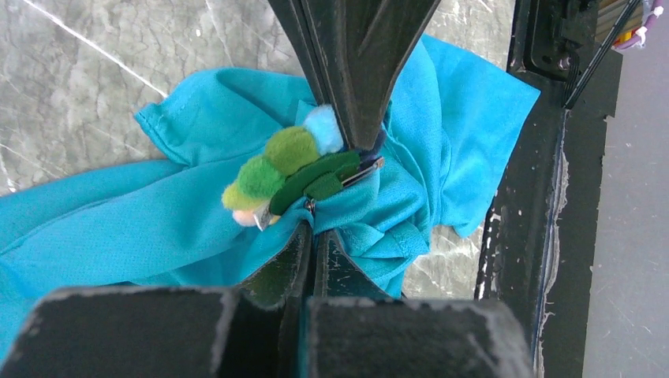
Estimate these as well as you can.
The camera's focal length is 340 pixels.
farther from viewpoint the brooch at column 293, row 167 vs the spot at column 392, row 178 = spot at column 392, row 178
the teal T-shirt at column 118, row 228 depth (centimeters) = 17
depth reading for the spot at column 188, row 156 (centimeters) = 21
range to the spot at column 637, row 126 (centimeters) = 34
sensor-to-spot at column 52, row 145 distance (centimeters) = 21
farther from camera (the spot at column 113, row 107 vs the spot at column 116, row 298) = spot at column 113, row 107
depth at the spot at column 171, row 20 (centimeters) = 23
